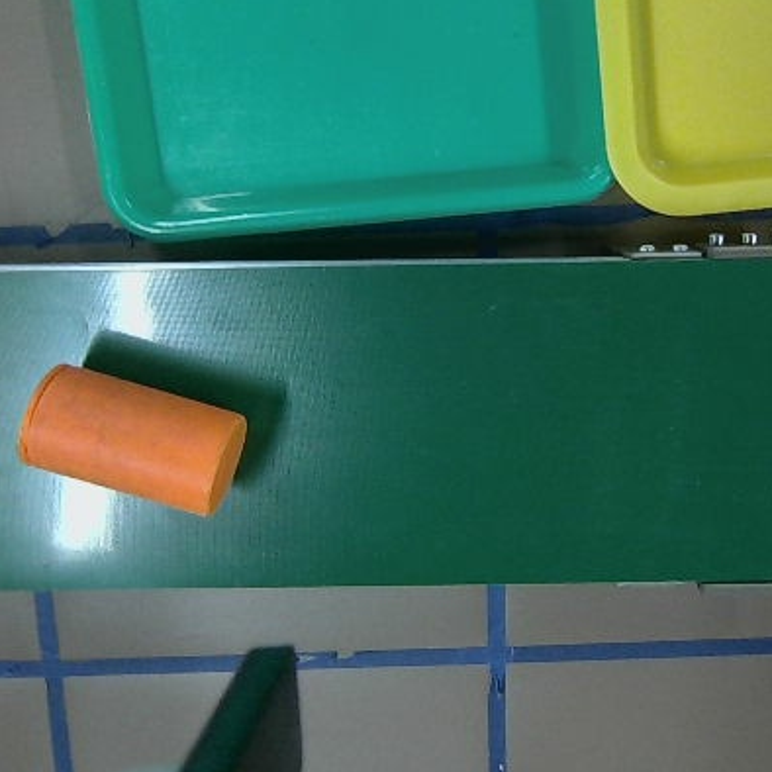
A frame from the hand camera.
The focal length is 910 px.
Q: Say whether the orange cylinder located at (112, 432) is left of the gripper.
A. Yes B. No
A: A. Yes
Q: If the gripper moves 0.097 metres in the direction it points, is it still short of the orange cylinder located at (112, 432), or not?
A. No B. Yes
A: B. Yes
